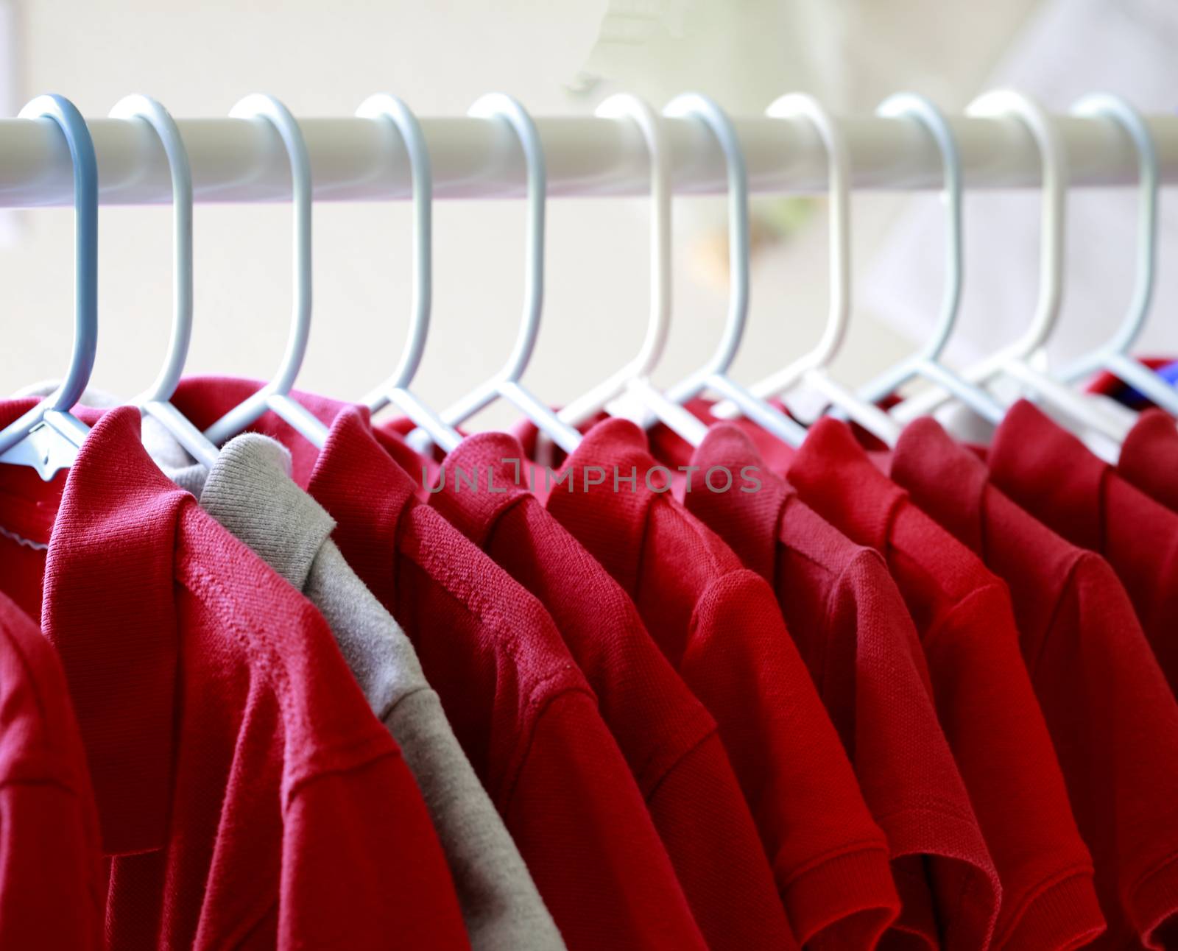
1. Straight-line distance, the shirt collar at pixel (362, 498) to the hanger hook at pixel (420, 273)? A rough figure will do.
11 centimeters
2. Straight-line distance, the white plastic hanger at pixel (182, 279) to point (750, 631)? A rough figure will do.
21 centimeters
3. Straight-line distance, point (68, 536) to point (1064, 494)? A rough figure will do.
37 centimeters
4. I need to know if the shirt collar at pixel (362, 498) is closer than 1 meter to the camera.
Yep.
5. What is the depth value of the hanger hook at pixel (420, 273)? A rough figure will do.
67 centimeters from the camera.
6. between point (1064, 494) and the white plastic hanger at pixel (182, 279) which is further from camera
Point (1064, 494) is further away.
